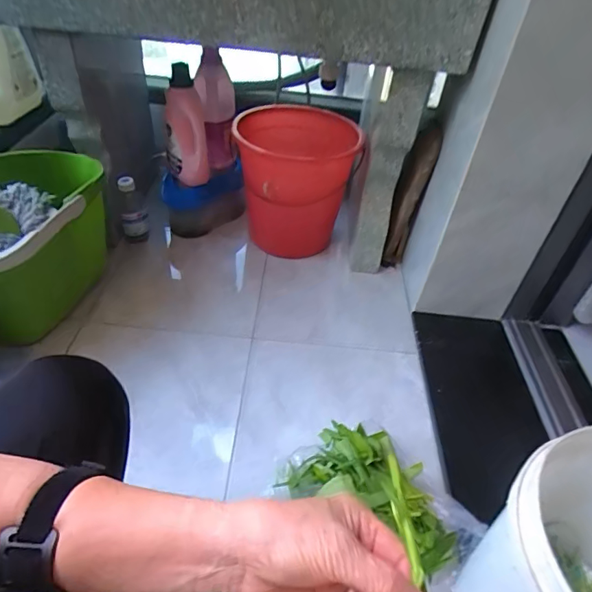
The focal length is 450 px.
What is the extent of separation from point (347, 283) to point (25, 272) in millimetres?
932

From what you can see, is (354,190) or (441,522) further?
(354,190)

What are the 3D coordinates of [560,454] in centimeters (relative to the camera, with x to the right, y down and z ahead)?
(33.3, 20.0, 57.1)

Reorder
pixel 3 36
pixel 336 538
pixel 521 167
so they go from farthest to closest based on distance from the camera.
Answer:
1. pixel 3 36
2. pixel 521 167
3. pixel 336 538

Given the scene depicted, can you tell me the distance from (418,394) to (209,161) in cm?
88.8

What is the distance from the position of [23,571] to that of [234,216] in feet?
3.998

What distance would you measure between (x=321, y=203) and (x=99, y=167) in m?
0.565

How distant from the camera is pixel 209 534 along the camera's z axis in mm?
267

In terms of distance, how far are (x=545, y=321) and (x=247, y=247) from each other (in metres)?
0.869

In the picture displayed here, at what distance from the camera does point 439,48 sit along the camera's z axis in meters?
0.896

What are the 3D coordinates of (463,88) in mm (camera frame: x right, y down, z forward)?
(362, -447, 980)

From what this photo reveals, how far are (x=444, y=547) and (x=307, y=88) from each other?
133.6 centimetres

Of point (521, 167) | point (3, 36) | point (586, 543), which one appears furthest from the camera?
point (3, 36)

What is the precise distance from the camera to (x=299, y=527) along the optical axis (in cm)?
26.7

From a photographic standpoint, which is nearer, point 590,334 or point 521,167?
point 521,167

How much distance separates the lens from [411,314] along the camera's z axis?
1161 millimetres

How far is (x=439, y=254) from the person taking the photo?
1.054 metres

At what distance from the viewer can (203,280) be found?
4.827 ft

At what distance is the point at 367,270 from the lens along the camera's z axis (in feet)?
4.289

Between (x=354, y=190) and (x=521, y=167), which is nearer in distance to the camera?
(x=521, y=167)

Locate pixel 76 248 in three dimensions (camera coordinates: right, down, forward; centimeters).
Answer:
(-62.1, -13.3, 128.4)

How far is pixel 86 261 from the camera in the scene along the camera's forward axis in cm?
133.5

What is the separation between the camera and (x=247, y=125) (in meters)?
1.329
